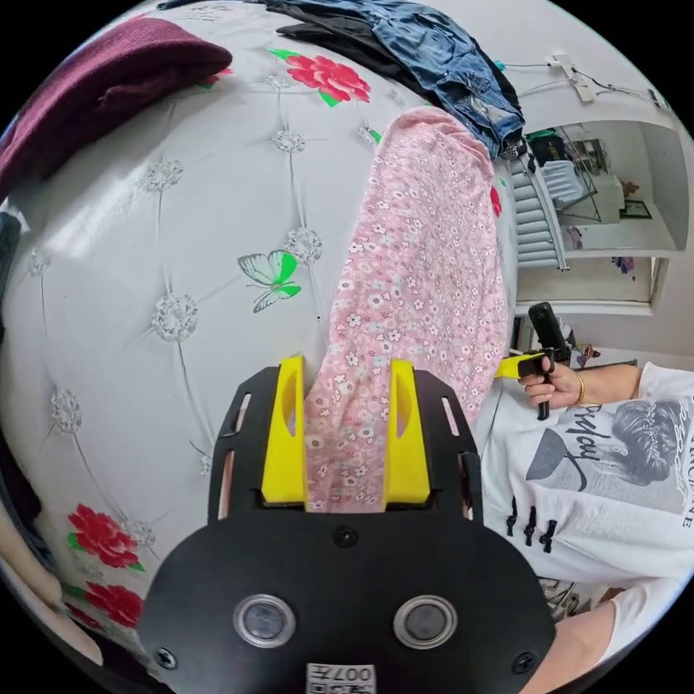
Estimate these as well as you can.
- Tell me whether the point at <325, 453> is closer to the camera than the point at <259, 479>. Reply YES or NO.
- NO
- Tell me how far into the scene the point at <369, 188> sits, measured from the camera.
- 14.4 cm
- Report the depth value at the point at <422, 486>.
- 6.1 cm
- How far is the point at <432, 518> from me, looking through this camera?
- 4.7 cm
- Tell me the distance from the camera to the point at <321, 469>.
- 13.3 cm
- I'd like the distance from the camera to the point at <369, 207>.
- 14.4 cm
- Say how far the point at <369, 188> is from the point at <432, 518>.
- 18.8 cm
